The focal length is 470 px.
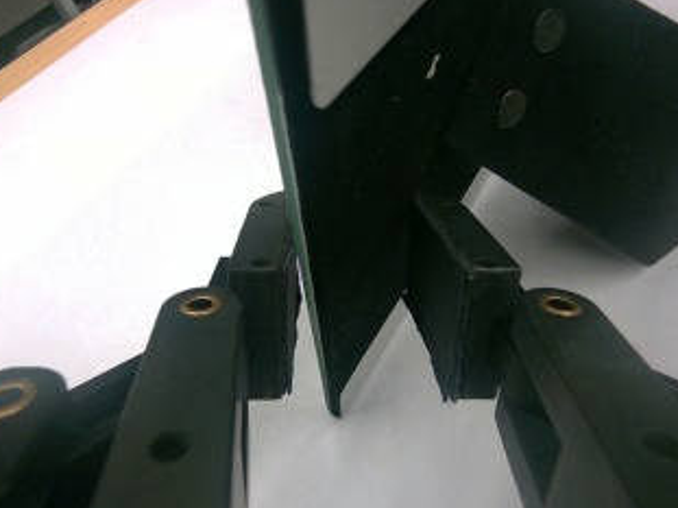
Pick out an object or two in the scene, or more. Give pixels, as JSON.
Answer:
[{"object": "black folding stand", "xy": [376, 210]}]

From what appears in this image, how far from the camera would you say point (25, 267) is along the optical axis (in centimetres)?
21.7

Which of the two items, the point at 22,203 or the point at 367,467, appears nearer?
the point at 367,467

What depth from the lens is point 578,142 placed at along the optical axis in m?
0.12

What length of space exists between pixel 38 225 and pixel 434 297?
22.4 centimetres

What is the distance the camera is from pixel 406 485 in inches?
5.55

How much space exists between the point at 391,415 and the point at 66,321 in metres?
0.14

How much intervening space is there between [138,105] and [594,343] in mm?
290

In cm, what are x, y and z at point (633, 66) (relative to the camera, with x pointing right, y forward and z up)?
(6.8, 11.0, 4.3)

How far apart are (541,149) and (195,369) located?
0.10 metres

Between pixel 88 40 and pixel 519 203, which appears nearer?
pixel 519 203

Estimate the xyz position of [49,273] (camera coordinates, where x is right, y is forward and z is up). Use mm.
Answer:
(-134, 212, -9)

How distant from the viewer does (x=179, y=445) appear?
5.3 centimetres

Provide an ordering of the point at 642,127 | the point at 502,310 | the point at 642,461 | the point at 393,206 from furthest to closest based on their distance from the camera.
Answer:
the point at 642,127 → the point at 393,206 → the point at 502,310 → the point at 642,461

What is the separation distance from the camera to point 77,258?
0.707ft

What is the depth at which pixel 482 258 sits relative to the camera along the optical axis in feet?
0.27

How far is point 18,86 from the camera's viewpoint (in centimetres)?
35.9

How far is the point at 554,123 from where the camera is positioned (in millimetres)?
116
